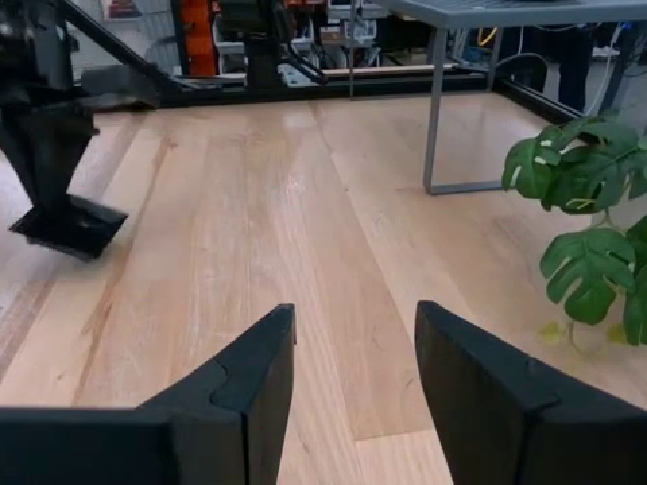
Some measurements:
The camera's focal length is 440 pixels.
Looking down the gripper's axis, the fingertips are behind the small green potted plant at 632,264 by 0.119 meters.
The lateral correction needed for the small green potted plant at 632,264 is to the right.
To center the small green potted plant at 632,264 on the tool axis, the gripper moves 0.165 meters right and 0.036 meters down.
